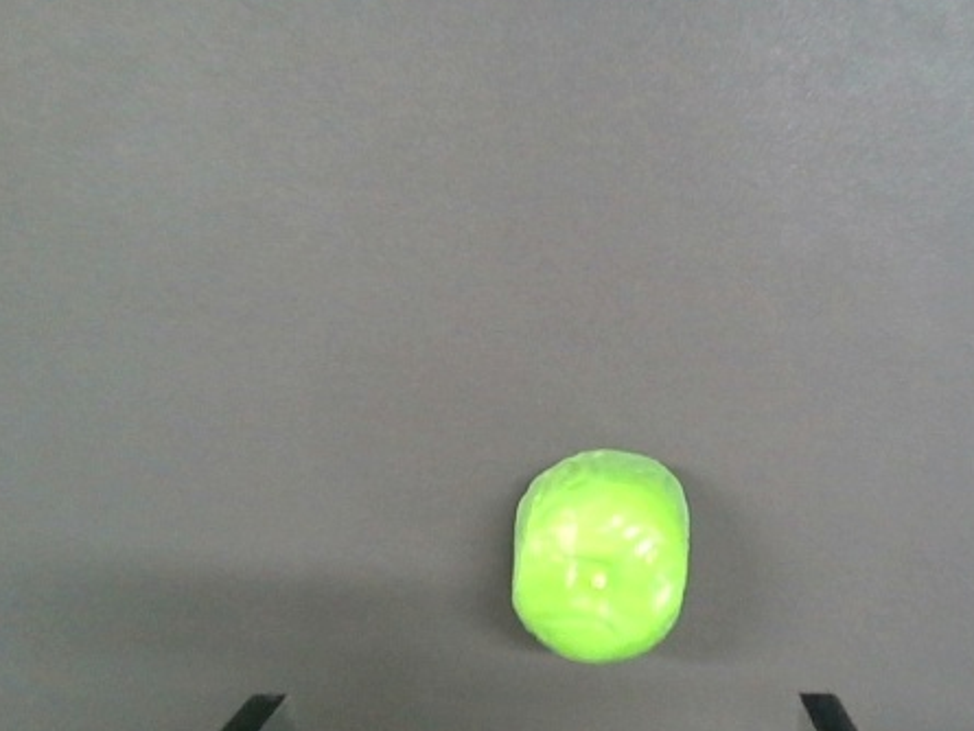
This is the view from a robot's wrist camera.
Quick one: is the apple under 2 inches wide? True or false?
false
